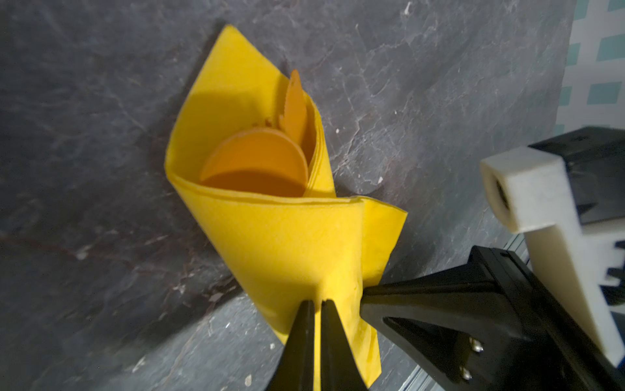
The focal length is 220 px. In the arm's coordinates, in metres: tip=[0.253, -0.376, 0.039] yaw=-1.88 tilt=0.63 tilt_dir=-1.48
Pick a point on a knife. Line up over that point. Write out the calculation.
Knife: at (295, 108)
Going straight down, the gripper lands at: (284, 280)
Offset right in the picture ~ 0.004 m
Offset up in the picture ~ 0.081 m
Picture right, in the arm's axes = (cos(yaw), sin(yaw)) = (cos(-1.88), sin(-1.88)) = (-0.304, -0.953)
Picture up, in the arm's axes = (-sin(yaw), cos(yaw)) = (0.953, -0.304)
Move = offset right * picture right + offset up * picture up = 0.004 * (-0.304, -0.953) + 0.081 * (0.953, -0.304) = (0.076, -0.028) m
Goal = tip + move = (0.253, -0.376) + (0.076, -0.028) = (0.329, -0.404) m
Distance to move = sqrt(0.076**2 + (-0.028)**2) = 0.081 m
Lined up before moving (within 0.02 m)? 0.081 >= 0.02, so no
